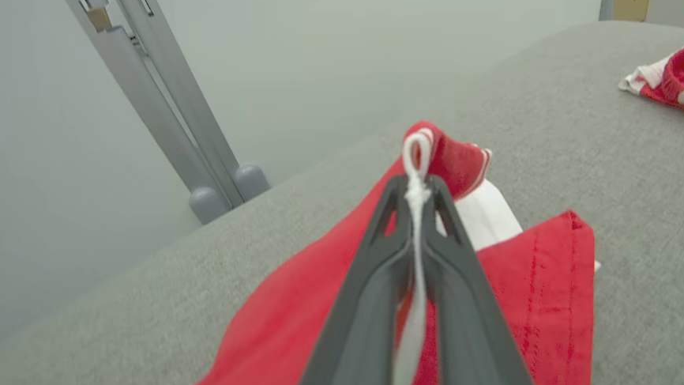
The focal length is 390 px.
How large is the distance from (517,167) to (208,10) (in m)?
0.418

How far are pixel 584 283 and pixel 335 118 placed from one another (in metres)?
0.522

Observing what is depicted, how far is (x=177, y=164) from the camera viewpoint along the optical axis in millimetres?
554

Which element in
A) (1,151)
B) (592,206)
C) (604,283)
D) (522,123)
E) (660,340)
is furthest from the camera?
(1,151)

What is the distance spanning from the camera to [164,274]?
0.278 metres

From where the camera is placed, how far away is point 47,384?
22.8 centimetres

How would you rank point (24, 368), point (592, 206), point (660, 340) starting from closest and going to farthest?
1. point (660, 340)
2. point (592, 206)
3. point (24, 368)

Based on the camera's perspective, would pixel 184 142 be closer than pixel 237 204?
Yes

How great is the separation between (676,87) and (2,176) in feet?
2.146

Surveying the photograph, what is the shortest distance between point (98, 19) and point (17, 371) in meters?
0.356

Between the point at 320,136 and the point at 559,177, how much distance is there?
452mm

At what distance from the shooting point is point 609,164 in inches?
9.01

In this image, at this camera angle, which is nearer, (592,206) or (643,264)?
(643,264)

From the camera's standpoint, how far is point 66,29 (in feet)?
1.410

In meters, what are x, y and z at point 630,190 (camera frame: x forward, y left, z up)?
(0.208, -0.173, 0.000)

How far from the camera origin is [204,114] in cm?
54.0

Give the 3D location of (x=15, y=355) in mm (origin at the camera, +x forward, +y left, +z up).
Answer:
(258, 194, -97)

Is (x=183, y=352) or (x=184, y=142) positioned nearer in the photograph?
(x=183, y=352)

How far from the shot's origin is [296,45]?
549mm

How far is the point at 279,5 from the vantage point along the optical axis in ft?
1.686

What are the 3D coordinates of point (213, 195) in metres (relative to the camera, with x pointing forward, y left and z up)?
(0.593, 0.183, -0.003)

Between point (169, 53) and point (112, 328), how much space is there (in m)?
0.350

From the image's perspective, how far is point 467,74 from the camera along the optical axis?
73.6 cm
